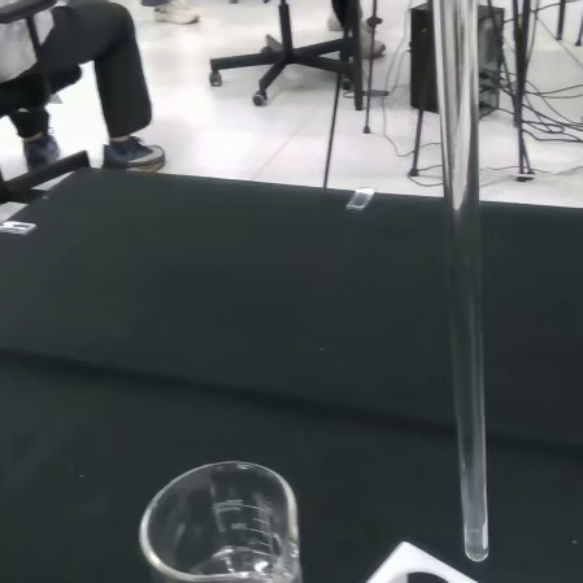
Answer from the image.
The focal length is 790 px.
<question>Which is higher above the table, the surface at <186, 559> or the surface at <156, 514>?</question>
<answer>the surface at <156, 514></answer>
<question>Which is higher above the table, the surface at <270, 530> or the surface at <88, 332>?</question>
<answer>the surface at <270, 530></answer>
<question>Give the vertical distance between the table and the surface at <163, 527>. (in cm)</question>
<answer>8.4 centimeters</answer>
